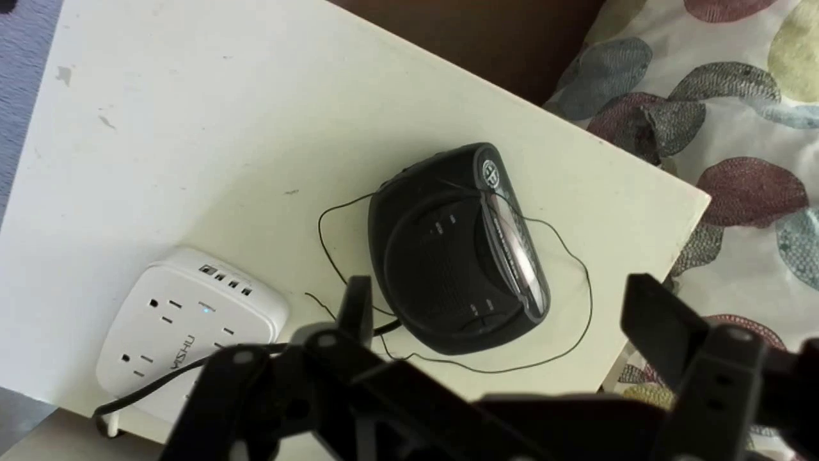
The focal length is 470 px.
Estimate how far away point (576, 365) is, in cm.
37.0
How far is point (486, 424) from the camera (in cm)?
7.8
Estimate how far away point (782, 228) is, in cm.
44.3
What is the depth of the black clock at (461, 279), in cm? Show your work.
Physical size: about 13.5 cm
Endpoints: (418, 162), (488, 349)
Size in the image = sqrt((488 - 418)^2 + (349 - 162)^2) = 200 px
Depth = focal length * physical size / size in the image = 470 * 13.5 / 200 = 31.7 cm
